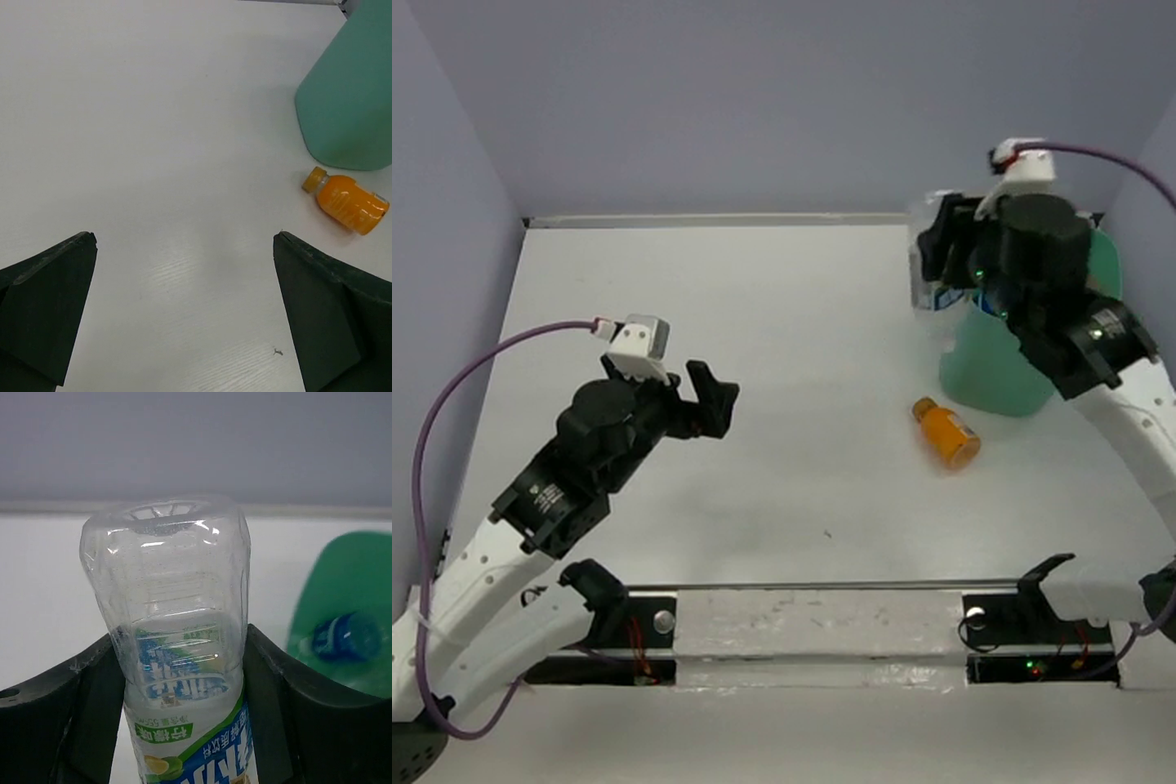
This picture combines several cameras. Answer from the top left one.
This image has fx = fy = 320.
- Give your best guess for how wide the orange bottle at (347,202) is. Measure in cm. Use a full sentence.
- The estimated width of the orange bottle at (347,202) is 6.2 cm.
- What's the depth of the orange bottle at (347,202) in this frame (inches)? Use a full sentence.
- The orange bottle at (347,202) has a depth from the camera of 18.0 in.
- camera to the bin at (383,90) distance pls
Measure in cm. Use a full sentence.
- The z-distance from the camera to the bin at (383,90) is 40.4 cm.
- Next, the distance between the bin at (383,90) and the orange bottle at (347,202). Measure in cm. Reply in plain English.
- Straight-line distance, the bin at (383,90) to the orange bottle at (347,202): 15.4 cm.
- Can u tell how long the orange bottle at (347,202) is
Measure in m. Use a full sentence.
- In real life, the orange bottle at (347,202) is about 0.115 m long.
